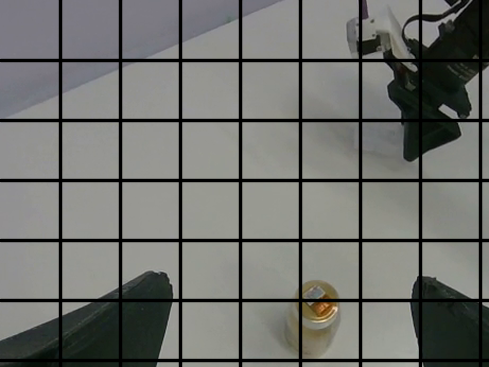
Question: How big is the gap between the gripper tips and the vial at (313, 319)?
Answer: 0.203 m

